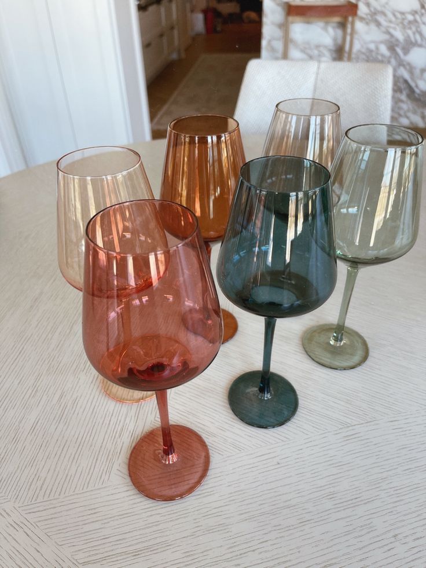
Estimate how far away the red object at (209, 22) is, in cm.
478.5
